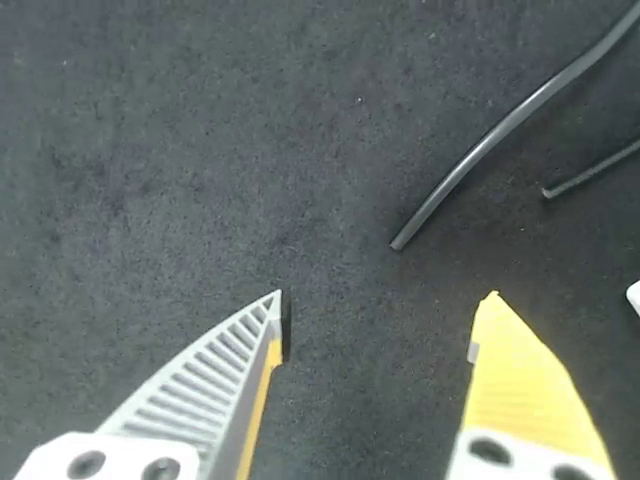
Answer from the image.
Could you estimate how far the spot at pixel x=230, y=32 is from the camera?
About 16.2cm from the camera.

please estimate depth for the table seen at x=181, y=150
Approximately 17.3cm.

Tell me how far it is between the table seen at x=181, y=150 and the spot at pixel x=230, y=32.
The distance is about 4.6cm.

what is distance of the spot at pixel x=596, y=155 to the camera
The spot at pixel x=596, y=155 sits about 16.1cm away.

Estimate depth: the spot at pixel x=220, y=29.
About 16.2cm from the camera.

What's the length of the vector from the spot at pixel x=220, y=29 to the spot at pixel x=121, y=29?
~3.7cm

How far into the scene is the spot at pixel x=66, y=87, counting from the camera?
Approximately 17.2cm.

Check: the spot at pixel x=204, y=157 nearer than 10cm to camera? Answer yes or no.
No

